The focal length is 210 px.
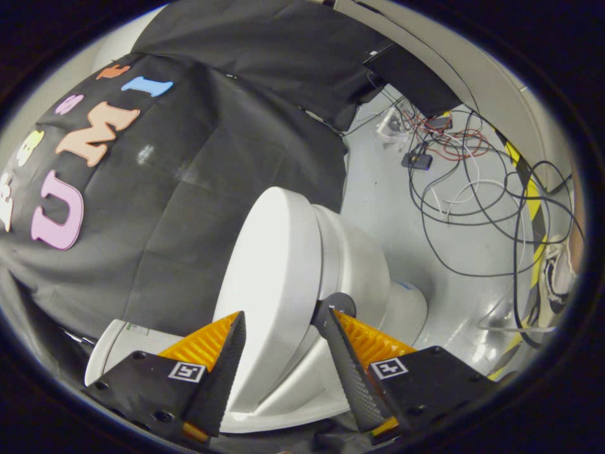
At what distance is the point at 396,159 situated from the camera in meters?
0.69

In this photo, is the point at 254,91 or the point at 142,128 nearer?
the point at 142,128

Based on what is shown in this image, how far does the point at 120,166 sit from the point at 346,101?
4.002ft

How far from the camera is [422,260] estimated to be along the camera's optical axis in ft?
1.53

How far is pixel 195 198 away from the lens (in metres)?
0.66

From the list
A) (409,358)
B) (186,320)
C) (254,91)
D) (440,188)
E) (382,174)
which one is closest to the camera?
(409,358)

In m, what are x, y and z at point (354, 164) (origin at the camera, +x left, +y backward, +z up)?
(-0.259, -0.956, 0.355)

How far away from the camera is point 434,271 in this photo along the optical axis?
1.379 feet

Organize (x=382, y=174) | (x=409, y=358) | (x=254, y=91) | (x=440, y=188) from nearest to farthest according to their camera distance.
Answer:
1. (x=409, y=358)
2. (x=440, y=188)
3. (x=382, y=174)
4. (x=254, y=91)

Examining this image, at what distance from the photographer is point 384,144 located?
2.589ft

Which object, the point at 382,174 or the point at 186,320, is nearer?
the point at 186,320

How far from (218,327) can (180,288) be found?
618 mm

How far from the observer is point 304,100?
95.6 cm

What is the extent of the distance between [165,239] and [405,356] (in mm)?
725

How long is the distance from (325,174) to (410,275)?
2.134ft

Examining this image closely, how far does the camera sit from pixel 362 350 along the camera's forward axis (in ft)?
0.29

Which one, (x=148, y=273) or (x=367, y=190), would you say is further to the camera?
(x=367, y=190)

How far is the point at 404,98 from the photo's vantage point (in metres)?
0.70

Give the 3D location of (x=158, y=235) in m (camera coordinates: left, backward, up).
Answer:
(0.481, -0.572, -0.028)

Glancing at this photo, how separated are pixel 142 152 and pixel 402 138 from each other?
3.265 feet

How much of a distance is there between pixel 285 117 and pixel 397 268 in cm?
92.9

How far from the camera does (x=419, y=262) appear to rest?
47.1cm

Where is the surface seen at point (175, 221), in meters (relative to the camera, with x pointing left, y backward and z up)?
(0.433, -0.612, 0.025)
